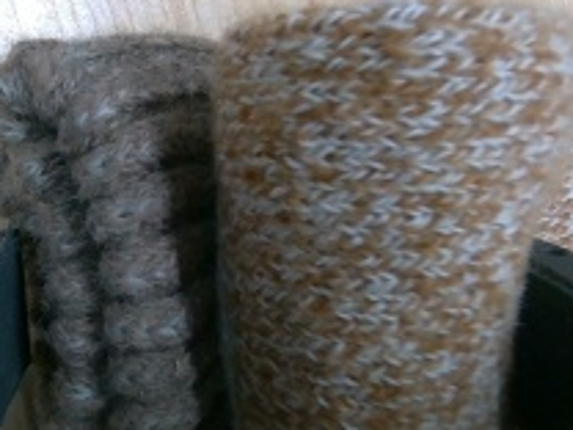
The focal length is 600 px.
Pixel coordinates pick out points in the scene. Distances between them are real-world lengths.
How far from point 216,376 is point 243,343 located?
1.3 centimetres

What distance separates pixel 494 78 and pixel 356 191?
0.018m

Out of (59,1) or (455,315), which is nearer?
(455,315)

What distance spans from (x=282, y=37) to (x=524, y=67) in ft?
0.083

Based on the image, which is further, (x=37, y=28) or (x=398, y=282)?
(x=37, y=28)

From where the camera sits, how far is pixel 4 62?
0.109m

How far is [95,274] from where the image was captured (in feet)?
0.268

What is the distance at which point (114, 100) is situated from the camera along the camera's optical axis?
0.261ft

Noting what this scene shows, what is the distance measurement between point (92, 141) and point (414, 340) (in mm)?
48

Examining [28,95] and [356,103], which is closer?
[356,103]

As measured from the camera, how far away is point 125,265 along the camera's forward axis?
0.078 meters

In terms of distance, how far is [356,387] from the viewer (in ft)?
0.225

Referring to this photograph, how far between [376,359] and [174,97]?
0.045 metres

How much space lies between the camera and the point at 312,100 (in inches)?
2.55

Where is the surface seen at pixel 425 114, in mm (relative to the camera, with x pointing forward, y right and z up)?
(64, 14, 10)

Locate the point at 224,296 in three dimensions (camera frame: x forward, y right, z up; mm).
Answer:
(79, -8, -11)

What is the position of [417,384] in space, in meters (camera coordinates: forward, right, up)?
(0.069, 0.014, -0.019)

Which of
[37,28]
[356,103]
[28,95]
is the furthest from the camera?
[37,28]

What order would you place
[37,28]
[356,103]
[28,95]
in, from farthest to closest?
1. [37,28]
2. [28,95]
3. [356,103]

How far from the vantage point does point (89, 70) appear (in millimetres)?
82

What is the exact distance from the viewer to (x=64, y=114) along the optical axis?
8.0 centimetres

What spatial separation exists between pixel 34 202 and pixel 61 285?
0.042 feet

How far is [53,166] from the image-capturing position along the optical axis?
0.084m
